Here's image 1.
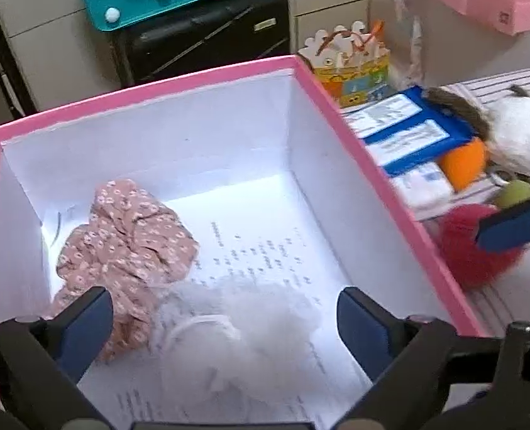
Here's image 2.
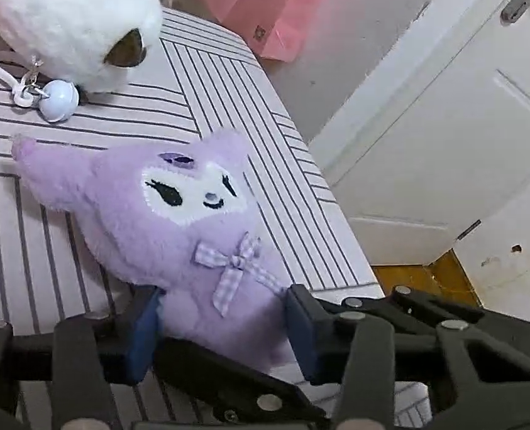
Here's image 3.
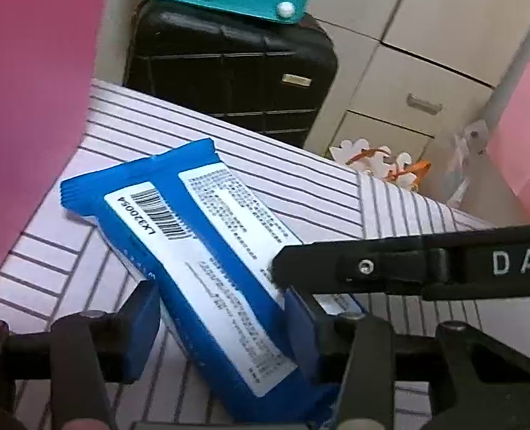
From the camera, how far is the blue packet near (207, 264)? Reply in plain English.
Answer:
Approximately 6.4 inches.
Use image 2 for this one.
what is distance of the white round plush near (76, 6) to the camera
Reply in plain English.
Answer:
It's roughly 6.5 inches from the lens.
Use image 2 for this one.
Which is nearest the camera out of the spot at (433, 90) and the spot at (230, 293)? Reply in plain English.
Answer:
That's the spot at (230, 293).
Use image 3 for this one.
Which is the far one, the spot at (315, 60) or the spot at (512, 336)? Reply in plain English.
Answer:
It's the spot at (315, 60).
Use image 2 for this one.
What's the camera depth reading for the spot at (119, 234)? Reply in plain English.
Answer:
I'd say 5.6 inches.
